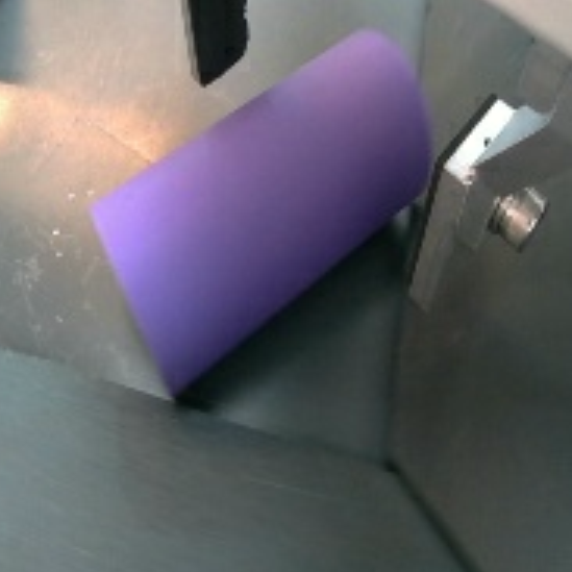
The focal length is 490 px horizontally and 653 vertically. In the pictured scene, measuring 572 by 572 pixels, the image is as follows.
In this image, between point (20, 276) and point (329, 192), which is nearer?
point (329, 192)

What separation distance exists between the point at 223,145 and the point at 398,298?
77mm

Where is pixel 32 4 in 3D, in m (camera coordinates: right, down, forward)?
(-0.123, -0.103, 0.231)

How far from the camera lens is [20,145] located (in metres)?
0.201

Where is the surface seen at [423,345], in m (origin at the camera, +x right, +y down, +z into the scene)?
(0.043, 0.014, 0.152)

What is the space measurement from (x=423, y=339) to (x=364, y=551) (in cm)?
5.5

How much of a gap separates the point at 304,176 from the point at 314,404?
0.058m

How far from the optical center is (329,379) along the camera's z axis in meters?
0.165

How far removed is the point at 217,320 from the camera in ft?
0.445

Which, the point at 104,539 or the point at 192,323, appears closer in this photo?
the point at 104,539

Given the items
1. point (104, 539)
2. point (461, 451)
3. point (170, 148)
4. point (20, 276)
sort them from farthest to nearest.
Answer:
point (170, 148), point (20, 276), point (461, 451), point (104, 539)

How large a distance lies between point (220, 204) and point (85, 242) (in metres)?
0.078

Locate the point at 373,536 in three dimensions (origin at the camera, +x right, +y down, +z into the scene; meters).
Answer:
(0.022, 0.046, 0.122)

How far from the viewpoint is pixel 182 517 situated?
11.7 centimetres

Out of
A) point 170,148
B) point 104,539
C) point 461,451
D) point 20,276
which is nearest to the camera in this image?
point 104,539

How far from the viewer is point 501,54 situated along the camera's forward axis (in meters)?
0.169

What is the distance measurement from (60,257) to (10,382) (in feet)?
0.158

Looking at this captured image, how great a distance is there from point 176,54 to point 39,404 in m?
0.133

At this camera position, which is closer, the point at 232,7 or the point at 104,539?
the point at 104,539

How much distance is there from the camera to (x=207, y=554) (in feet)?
0.357

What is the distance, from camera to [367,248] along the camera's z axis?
0.599 ft

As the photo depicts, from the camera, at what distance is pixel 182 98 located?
0.209 m

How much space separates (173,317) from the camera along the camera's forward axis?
0.425 feet
